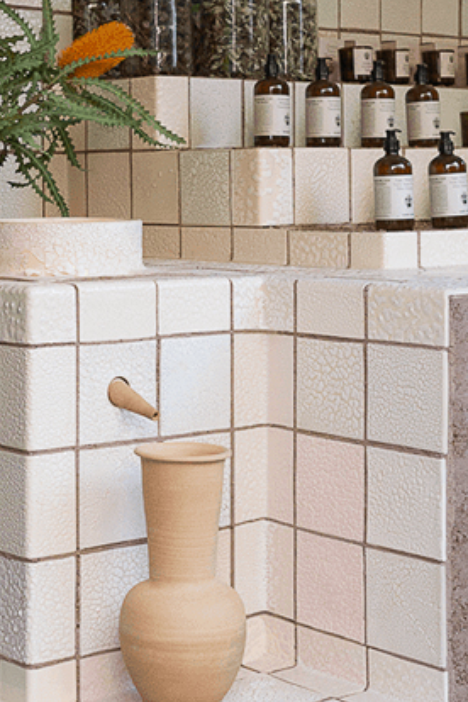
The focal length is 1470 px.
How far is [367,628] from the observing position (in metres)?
2.03

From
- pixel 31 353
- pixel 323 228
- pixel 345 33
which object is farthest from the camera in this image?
pixel 345 33

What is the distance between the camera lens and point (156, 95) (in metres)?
2.80

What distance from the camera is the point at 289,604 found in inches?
84.1

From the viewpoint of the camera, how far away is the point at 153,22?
291cm

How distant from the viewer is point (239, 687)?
2.04m

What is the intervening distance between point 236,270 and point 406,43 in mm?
1714

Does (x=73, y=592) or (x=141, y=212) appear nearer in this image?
(x=73, y=592)

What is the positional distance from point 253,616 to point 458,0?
2.30 metres

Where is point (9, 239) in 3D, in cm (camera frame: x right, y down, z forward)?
(-32, -16, 211)

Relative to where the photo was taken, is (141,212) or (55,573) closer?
(55,573)

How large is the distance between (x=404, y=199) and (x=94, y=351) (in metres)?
0.73

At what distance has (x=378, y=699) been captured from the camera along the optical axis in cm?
200

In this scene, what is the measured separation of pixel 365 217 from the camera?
2699mm

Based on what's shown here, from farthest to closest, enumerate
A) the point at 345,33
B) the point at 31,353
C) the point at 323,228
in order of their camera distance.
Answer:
the point at 345,33 → the point at 323,228 → the point at 31,353

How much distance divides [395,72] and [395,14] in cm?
37

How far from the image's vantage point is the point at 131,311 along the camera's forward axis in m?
1.99

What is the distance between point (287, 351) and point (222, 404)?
0.39ft

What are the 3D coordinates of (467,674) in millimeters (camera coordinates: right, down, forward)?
(295, 409, 1978)

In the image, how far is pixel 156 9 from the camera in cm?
291

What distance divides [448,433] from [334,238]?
1.90ft

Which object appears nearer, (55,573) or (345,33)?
(55,573)

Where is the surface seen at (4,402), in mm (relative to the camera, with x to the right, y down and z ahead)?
(-302, 68, 1933)
